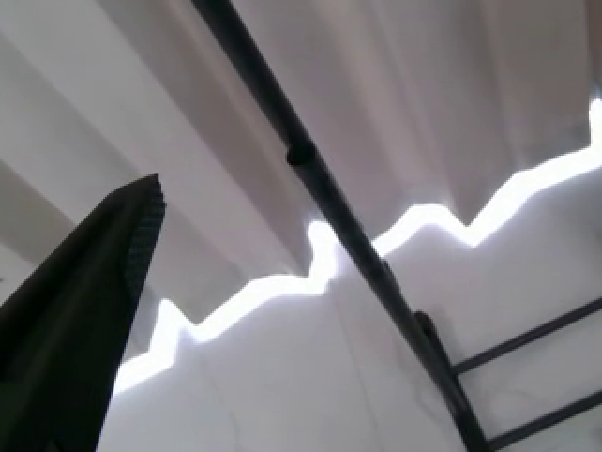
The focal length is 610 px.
Prompt: is the camera less than 800 mm away from the spot at pixel column 462, row 207
Reply YES or NO.
Response: NO

Prompt: Please tell me the depth of the spot at pixel column 439, row 430 as seen from the camera. Use mm. No need to be exact. Number only.
Response: 1043

Prompt: What's the range from the camera to the spot at pixel column 377, row 402 (mm)? No need to be exact. Number only.
Response: 1103

Prompt: I want to know how far the spot at pixel column 439, row 430 is from the spot at pixel column 509, row 248. Use mm. No need to be exact. Number only.
Response: 362

Prompt: Checking: how far is the spot at pixel column 482, row 212 from my camera right now (mm)? No need to be exact. Number only.
Response: 1191

Prompt: the spot at pixel column 509, row 248 further than 2400 mm from cam
Reply YES or NO.
Response: NO

